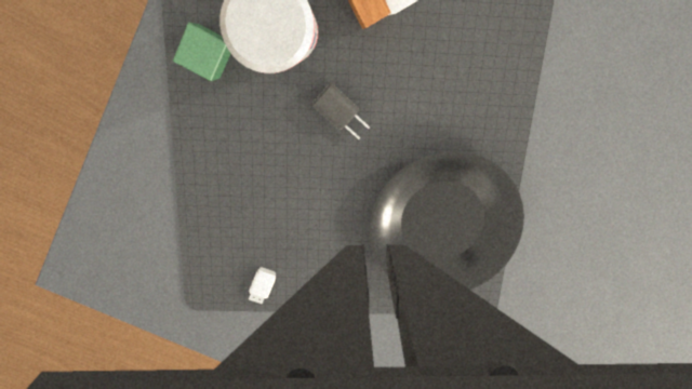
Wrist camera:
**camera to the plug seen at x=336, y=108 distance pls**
377 mm

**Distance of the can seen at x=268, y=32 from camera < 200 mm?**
No

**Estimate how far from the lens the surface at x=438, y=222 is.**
433 mm

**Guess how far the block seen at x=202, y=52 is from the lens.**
347 mm

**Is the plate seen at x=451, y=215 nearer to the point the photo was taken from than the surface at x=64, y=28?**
Yes

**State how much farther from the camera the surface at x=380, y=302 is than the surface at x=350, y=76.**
75 mm

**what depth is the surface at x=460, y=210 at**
430 mm

